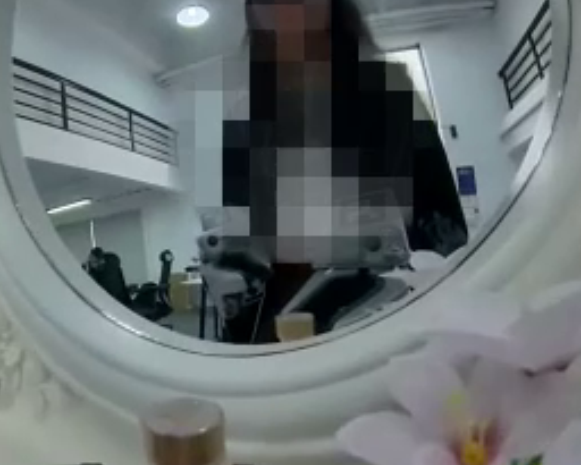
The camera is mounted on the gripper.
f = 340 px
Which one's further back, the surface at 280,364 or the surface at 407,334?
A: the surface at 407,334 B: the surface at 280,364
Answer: B
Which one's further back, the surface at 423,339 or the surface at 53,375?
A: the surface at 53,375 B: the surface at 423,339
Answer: A
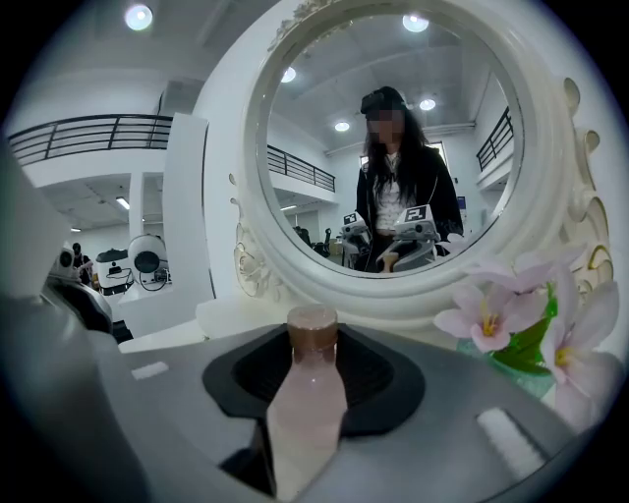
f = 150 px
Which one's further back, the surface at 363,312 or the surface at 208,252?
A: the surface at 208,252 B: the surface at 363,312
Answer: A
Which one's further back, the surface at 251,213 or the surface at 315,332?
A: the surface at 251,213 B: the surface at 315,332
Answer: A
